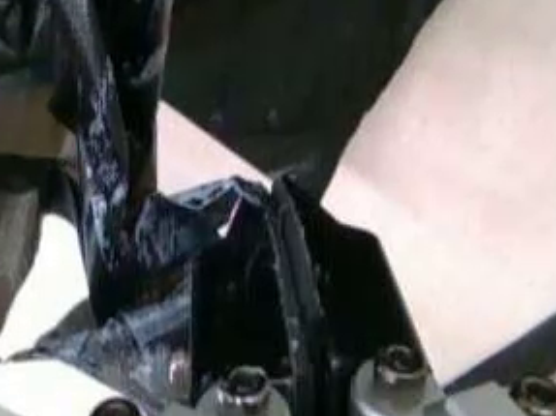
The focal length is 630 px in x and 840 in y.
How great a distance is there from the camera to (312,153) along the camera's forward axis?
1.186 ft

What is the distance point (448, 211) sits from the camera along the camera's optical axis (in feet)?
1.497

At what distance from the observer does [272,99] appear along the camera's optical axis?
1.114 ft

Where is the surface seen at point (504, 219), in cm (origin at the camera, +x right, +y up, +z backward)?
(15.8, -0.6, -46.1)

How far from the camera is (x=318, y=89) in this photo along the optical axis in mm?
336

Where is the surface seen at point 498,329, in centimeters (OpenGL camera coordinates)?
(18.0, -7.5, -53.7)

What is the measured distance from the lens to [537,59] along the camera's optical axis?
383mm

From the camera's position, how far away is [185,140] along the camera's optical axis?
403mm

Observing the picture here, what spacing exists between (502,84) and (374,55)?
0.105 m

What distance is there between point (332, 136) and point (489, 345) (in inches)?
10.63

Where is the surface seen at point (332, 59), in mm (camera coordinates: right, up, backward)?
(27, 57, -326)

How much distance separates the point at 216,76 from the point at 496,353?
344mm

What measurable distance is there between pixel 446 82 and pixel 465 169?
0.061 meters

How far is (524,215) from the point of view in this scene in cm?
46.0

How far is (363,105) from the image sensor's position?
35.0cm

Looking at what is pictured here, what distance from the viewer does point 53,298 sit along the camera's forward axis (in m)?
0.520
